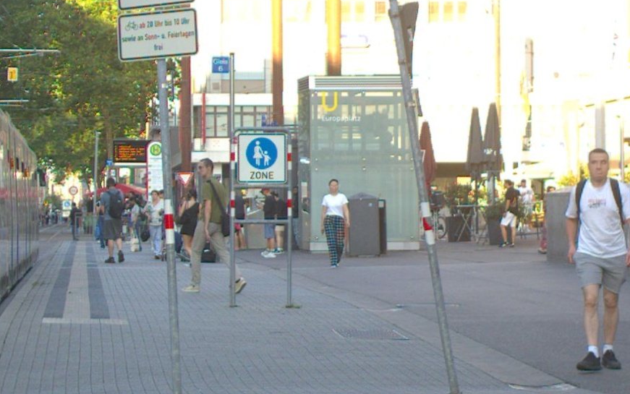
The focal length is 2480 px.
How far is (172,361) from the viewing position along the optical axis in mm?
21385

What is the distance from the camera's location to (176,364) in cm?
2112

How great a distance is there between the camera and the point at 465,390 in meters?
19.1

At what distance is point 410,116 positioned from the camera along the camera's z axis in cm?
6343

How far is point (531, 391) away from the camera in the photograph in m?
19.1
